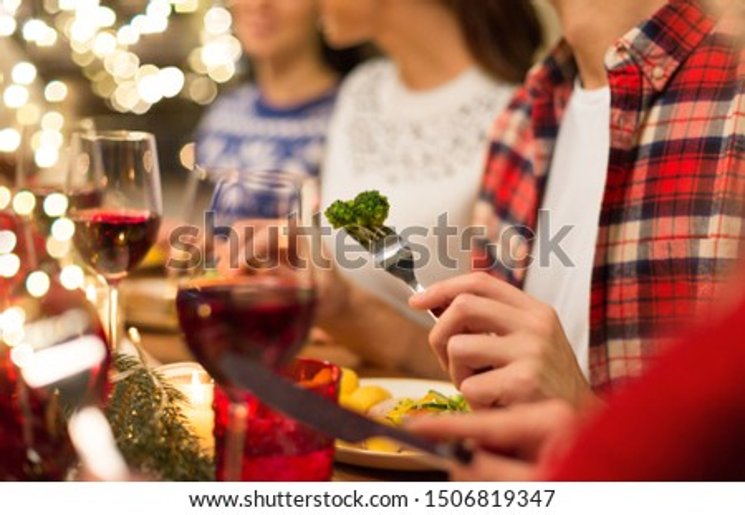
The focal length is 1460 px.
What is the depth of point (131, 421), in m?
0.877
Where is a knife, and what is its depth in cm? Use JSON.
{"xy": [331, 413], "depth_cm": 77.9}
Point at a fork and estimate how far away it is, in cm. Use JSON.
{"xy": [391, 255], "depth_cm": 96.9}
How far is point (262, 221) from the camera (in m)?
0.829
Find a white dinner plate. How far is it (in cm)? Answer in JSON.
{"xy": [393, 457], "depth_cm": 94.6}
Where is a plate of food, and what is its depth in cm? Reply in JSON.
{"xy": [393, 413], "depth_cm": 105.2}
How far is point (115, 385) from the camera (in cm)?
92.1
